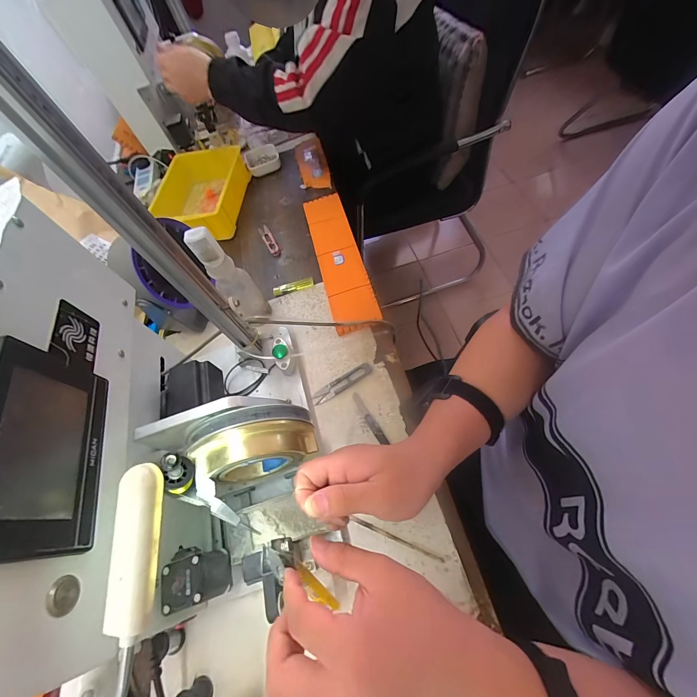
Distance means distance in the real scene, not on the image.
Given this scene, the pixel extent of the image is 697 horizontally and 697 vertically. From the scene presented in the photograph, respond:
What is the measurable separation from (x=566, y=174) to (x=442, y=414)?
64.97 inches

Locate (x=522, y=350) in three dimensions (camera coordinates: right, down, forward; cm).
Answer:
(20.3, 0.3, 36.4)

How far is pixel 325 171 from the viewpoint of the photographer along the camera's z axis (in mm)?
721

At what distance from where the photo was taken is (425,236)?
1.506 meters

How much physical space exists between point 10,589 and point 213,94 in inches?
30.91

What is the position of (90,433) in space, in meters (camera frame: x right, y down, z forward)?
(-0.207, 0.068, 0.250)

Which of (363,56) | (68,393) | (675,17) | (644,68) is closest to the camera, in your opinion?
(68,393)

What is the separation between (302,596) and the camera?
222mm

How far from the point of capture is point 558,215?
4.912ft

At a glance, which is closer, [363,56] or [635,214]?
[635,214]

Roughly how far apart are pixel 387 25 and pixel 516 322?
21.42 inches

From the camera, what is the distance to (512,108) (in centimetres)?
116.5

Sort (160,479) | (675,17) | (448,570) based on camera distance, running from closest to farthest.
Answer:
(160,479), (448,570), (675,17)

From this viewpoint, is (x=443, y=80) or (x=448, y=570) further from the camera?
(x=443, y=80)

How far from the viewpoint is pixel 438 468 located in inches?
11.47

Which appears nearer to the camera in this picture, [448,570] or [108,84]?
[448,570]

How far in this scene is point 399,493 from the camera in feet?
0.862

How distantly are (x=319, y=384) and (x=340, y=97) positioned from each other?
22.44 inches

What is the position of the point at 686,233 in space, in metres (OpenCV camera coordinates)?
(0.201, -0.069, 0.185)

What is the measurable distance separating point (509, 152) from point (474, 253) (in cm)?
42.8

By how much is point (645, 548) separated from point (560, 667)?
0.334 ft

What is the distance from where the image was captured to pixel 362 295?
54.4 cm

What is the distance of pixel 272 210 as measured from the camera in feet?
2.308
